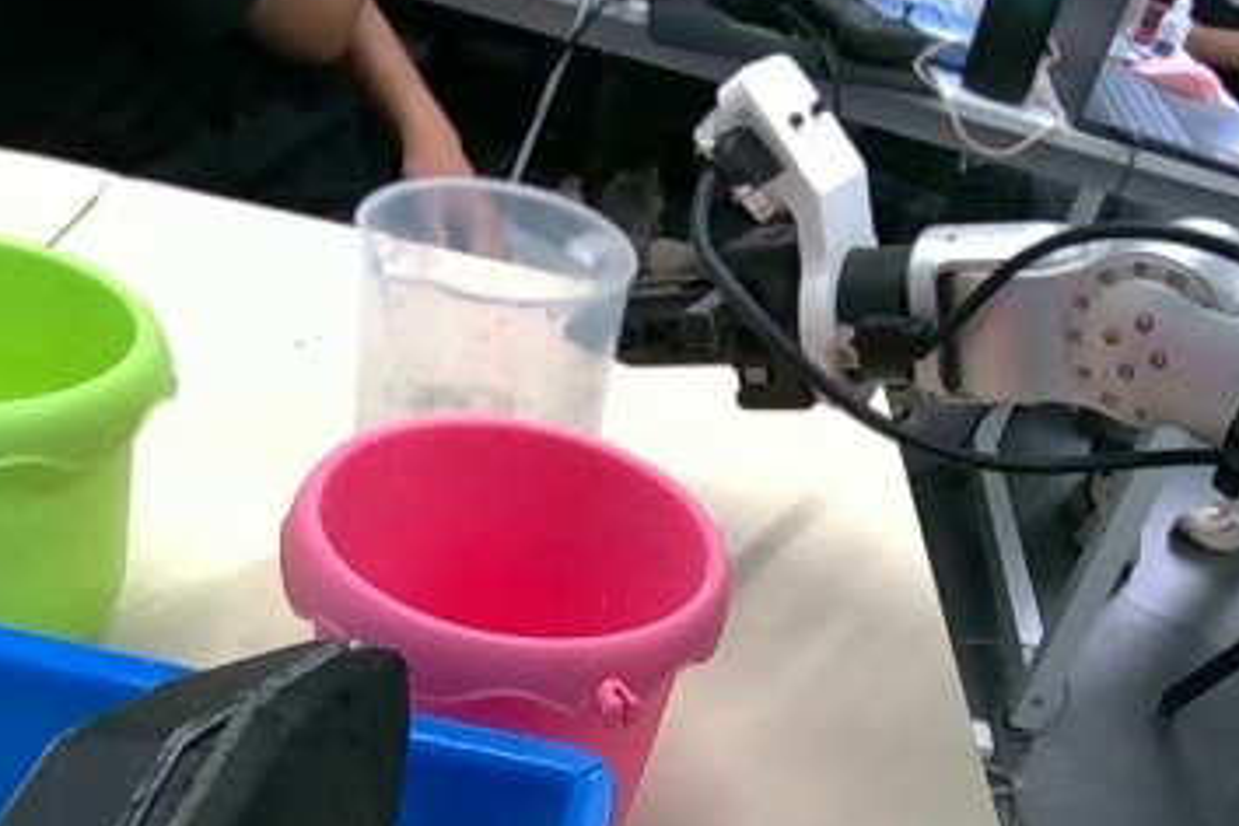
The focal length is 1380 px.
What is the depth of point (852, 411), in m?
0.46
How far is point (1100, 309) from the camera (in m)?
0.42
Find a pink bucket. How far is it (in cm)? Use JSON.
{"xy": [488, 519], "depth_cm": 38.2}
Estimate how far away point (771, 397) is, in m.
0.48
